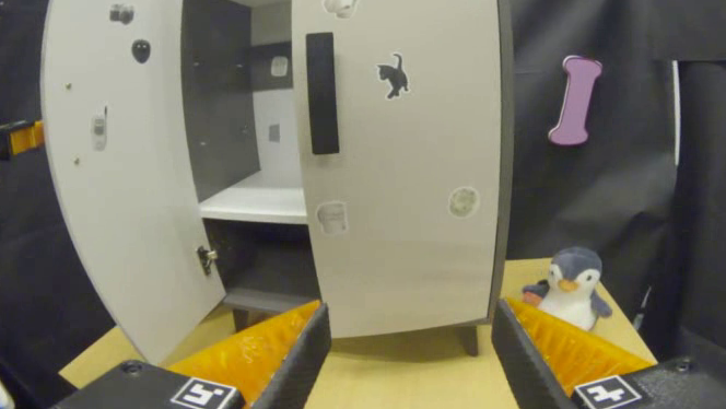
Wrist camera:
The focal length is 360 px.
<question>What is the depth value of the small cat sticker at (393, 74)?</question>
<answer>38.9 cm</answer>
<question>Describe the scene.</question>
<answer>A white and grey cabinet with stickers on its doors stands on a light wooden surface, with its left door open. A plush penguin sits to the right, and a purple letter I hangs on the black backdrop above it. Two orange gripper fingers reach in from the bottom of the view.</answer>
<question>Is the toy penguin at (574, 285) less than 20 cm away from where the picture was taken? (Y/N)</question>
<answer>N</answer>
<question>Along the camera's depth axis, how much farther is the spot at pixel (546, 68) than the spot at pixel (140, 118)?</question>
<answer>38.6 cm</answer>
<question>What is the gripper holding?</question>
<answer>Nothing</answer>
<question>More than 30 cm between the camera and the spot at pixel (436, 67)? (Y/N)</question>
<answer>Y</answer>
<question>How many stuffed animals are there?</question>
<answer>One</answer>
